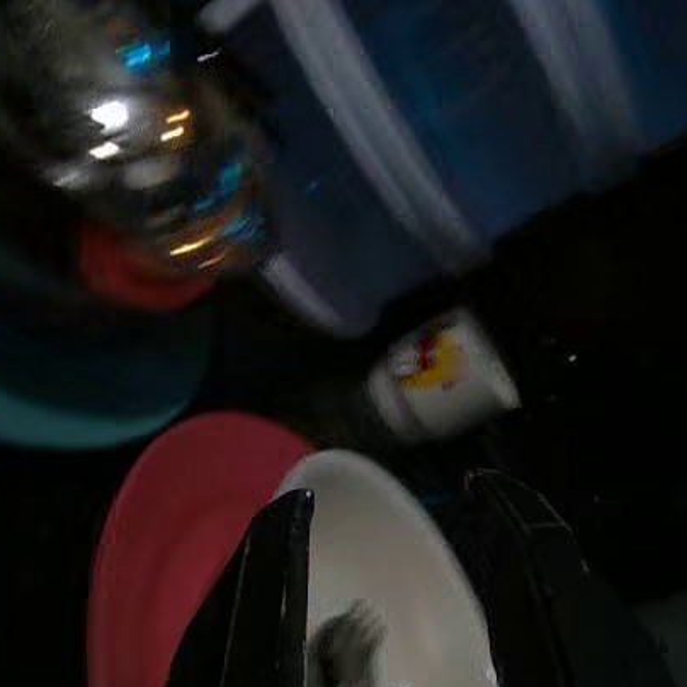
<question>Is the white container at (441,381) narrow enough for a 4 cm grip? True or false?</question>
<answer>False</answer>
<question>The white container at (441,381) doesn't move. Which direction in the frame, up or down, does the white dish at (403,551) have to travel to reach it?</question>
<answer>Up</answer>
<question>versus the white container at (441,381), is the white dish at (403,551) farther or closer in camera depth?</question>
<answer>Closer</answer>
